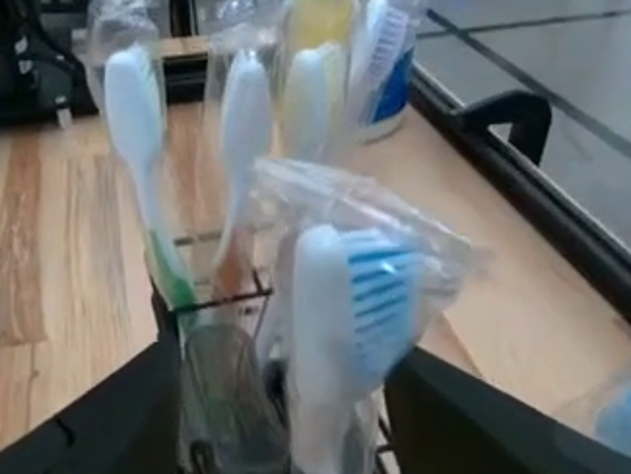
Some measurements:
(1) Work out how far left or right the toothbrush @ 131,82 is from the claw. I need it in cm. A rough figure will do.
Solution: From here, 3 centimetres left.
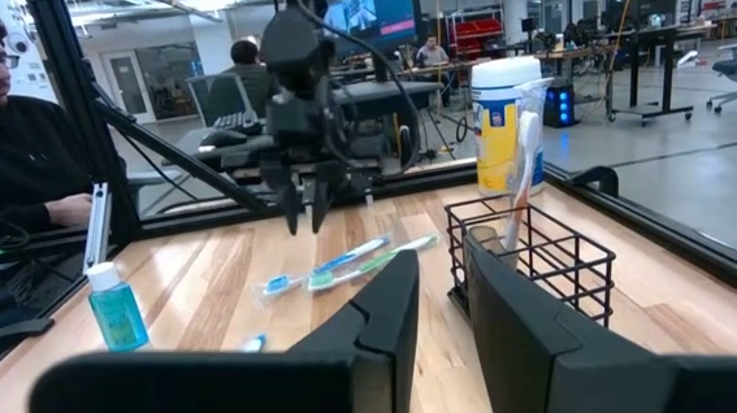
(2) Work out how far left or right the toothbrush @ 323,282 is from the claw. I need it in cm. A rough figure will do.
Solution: From here, 11 centimetres left.
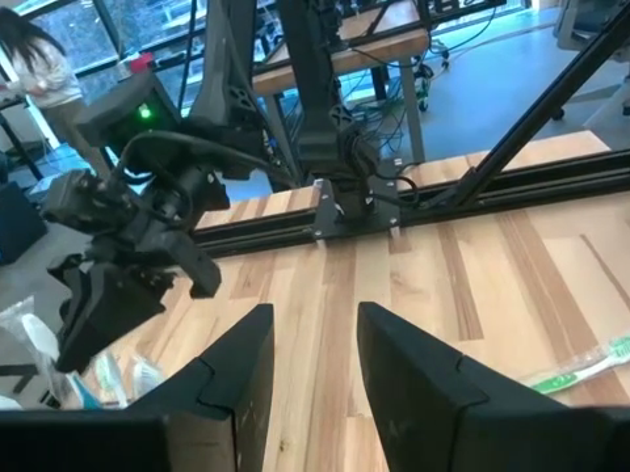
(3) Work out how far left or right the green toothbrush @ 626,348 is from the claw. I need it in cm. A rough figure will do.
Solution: From here, 28 centimetres right.
